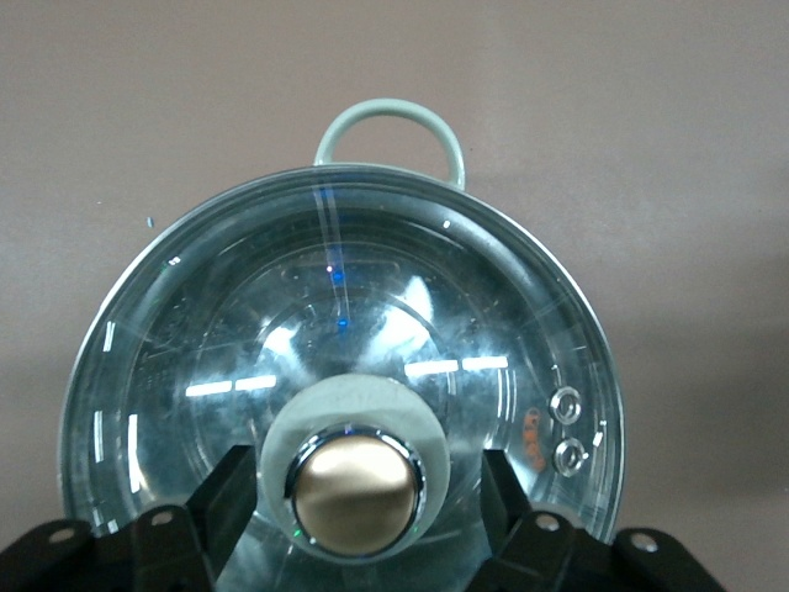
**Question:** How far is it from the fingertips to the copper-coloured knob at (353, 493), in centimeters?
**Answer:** The distance from the fingertips to the copper-coloured knob at (353, 493) is 1.7 cm.

